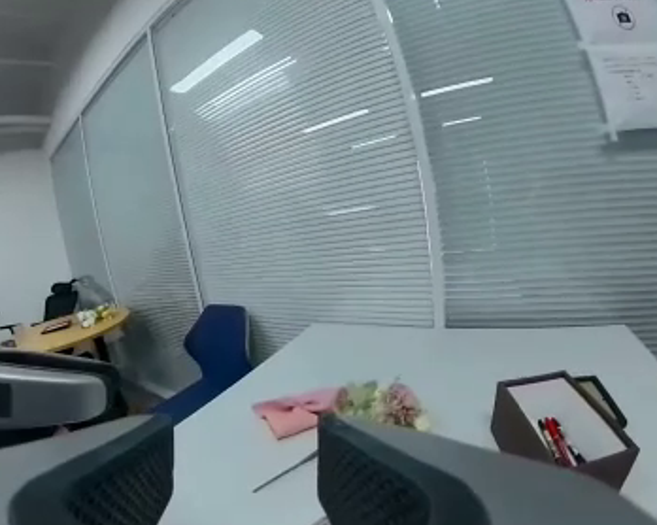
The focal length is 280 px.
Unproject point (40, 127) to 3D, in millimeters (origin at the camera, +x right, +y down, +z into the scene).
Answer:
(-2904, -1556, 1882)

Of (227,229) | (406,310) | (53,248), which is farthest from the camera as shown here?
(53,248)

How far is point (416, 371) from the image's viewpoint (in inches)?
26.65

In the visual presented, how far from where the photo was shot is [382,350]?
806 mm

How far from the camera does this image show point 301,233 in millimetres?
1060

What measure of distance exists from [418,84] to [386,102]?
110 mm

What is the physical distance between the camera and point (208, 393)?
1.20 m

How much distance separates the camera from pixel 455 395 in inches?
22.10

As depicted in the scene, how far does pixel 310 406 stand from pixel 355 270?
1.779ft

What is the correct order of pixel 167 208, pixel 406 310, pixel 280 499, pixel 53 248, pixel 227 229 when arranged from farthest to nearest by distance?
pixel 53 248 > pixel 167 208 > pixel 227 229 > pixel 406 310 > pixel 280 499

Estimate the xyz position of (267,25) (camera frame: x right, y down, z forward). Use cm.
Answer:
(-17.7, -92.6, 93.1)

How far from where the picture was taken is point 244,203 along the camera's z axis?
114.1 cm

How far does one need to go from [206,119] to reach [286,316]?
0.94 meters

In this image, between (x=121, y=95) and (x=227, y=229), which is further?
(x=121, y=95)

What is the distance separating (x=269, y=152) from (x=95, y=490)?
3.708 feet

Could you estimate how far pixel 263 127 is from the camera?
1.03 metres

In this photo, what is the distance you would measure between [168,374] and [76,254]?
1715mm

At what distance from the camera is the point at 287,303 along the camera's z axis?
114.4 cm

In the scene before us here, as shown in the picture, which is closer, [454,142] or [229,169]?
[454,142]

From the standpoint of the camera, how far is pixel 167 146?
4.106 ft

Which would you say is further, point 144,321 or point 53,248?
point 53,248

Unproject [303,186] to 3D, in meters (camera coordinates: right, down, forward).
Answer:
(-0.084, -0.275, 1.022)

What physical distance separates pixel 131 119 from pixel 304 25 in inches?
47.30
